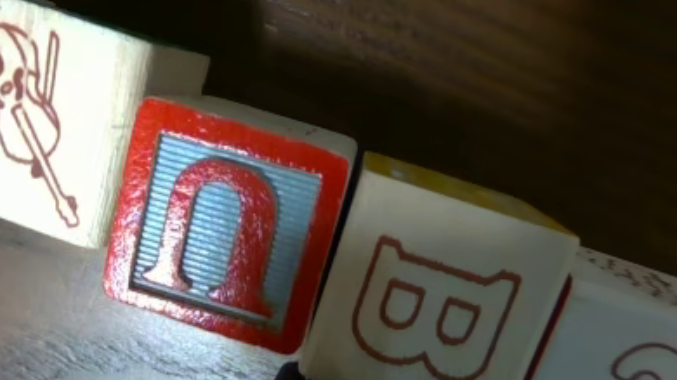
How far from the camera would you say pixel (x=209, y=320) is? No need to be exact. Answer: Roughly 3 inches from the viewpoint.
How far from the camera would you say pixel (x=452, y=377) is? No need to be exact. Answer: Roughly 3 inches from the viewpoint.
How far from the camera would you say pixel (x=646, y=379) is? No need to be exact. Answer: Roughly 3 inches from the viewpoint.
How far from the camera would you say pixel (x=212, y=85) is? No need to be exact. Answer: Roughly 4 inches from the viewpoint.
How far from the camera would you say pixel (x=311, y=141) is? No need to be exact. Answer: Roughly 3 inches from the viewpoint.
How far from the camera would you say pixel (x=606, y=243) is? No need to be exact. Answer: Roughly 4 inches from the viewpoint.
